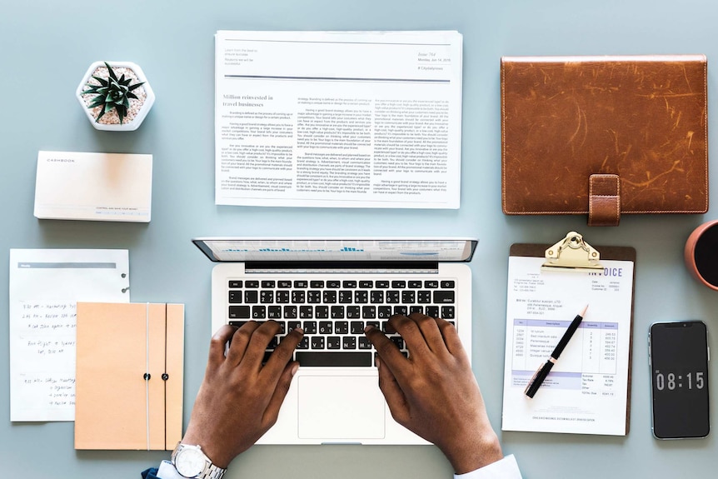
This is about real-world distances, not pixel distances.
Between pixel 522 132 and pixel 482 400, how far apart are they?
0.45 m

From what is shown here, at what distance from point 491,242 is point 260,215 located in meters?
0.40

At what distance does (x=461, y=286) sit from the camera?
834 mm

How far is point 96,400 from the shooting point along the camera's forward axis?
86 centimetres

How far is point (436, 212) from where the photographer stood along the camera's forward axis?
2.87 feet

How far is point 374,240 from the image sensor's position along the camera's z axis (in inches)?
29.6

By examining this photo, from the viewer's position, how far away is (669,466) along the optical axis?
867mm

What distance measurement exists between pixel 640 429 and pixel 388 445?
43cm

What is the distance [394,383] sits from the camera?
0.81 meters

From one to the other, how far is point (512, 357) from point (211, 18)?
0.78m

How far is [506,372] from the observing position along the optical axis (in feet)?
2.82

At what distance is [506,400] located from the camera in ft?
2.81

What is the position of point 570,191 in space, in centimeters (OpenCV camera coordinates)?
(35, -8, 83)

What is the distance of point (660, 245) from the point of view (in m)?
0.87

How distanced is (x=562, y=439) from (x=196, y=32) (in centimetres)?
94

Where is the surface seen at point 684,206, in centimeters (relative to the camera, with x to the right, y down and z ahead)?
(54, -6, 83)

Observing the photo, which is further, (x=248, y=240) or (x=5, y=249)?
(x=5, y=249)

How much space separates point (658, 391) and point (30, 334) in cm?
108

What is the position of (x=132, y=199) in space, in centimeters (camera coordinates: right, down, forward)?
(-39, -7, 86)
